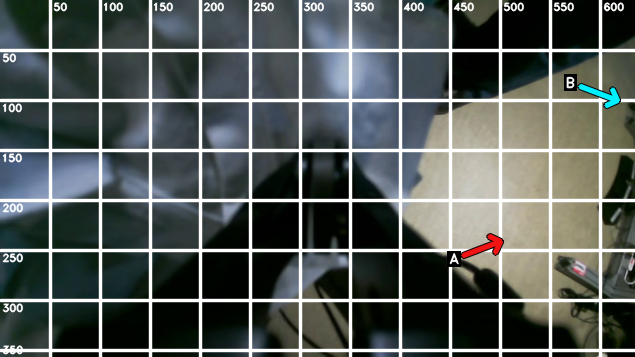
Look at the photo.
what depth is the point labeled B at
123.2 cm.
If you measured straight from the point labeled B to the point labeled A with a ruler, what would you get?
90.8 cm.
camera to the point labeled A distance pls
110.9 cm.
